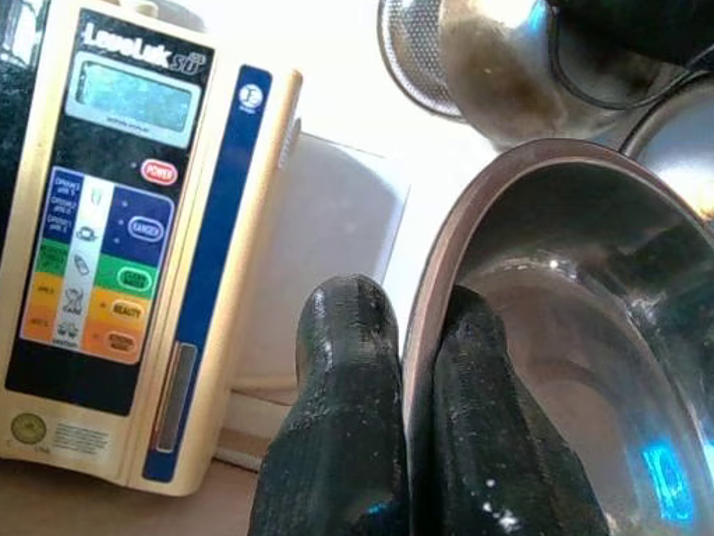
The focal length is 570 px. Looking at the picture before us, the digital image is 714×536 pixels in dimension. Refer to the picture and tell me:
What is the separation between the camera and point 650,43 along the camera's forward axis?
0.369 meters

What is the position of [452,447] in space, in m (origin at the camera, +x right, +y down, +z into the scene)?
(0.011, 0.020, 0.063)

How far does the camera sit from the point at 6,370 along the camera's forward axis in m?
0.327

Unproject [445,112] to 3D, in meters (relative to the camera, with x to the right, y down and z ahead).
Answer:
(0.078, -0.136, 0.500)

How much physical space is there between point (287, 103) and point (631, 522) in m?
0.270

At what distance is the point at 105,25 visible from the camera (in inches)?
12.42

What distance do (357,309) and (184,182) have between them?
0.266 meters

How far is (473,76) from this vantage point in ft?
1.420

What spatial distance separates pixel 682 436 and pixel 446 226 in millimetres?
150

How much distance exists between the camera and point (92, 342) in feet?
1.084

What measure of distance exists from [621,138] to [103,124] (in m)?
0.419

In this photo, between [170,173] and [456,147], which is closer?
[170,173]

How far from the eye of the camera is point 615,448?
17.6 cm

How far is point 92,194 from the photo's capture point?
1.061 ft

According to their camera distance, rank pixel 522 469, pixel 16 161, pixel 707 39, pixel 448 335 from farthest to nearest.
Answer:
pixel 707 39 > pixel 16 161 > pixel 448 335 > pixel 522 469

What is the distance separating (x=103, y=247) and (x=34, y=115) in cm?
8.1

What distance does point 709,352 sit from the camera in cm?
19.1

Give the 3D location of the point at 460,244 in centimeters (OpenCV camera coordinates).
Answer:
(1.8, -0.4, 9.7)

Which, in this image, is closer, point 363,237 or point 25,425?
point 25,425

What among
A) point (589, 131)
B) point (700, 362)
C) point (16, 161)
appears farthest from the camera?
point (589, 131)

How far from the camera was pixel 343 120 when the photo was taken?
0.507m

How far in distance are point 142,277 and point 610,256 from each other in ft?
0.836

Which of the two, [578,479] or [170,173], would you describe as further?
[170,173]
